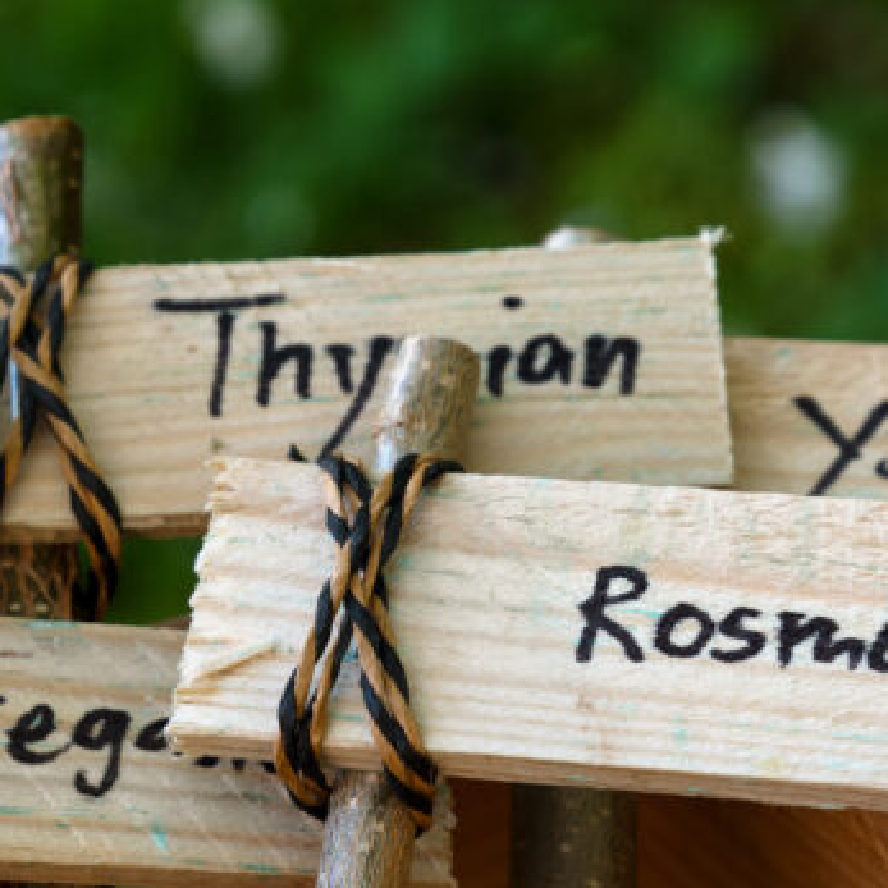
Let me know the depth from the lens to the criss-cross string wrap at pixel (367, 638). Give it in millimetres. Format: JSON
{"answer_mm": 472}

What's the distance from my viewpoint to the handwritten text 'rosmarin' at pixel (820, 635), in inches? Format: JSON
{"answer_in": 18.7}

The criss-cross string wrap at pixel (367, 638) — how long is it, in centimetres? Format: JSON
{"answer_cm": 4.8}

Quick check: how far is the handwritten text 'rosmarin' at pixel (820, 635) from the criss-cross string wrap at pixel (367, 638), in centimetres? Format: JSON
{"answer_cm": 6.0}

